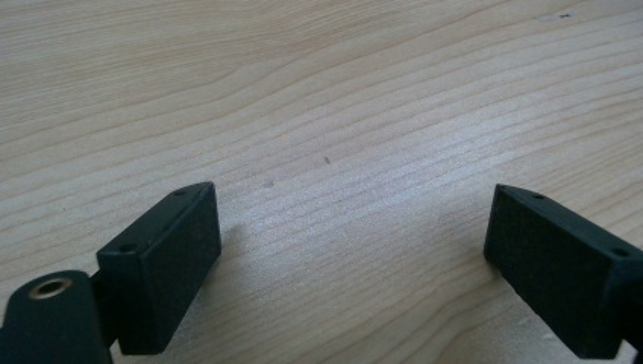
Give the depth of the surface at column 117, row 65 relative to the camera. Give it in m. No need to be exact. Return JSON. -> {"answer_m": 0.14}
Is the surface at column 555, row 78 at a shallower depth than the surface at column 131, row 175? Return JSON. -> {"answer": false}
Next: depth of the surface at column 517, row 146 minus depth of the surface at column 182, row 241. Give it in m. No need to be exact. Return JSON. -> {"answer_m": 0.05}
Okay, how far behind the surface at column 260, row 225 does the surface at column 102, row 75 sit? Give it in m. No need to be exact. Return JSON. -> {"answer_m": 0.03}
